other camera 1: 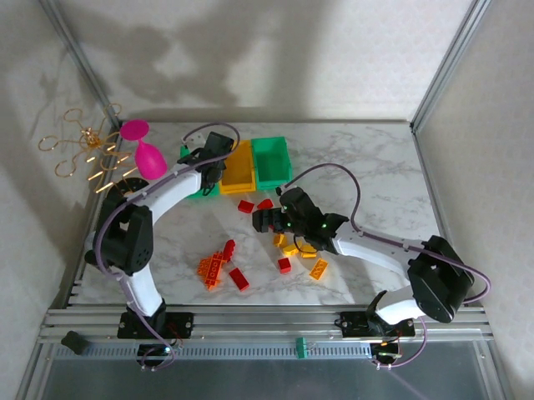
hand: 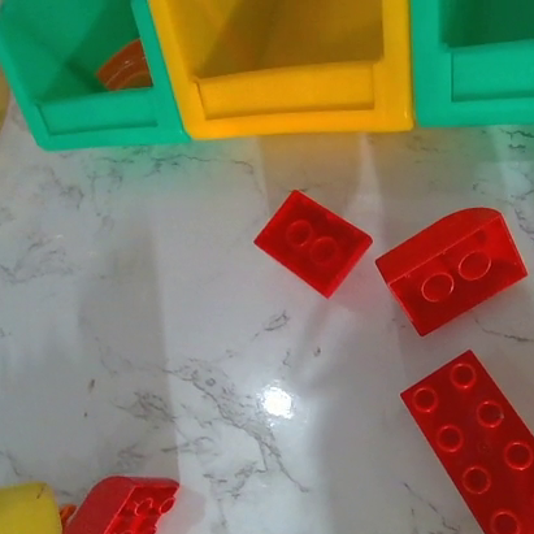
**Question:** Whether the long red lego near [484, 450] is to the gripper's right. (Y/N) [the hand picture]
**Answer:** Y

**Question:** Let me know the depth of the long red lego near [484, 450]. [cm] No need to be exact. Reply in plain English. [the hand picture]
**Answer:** It's 17 cm away.

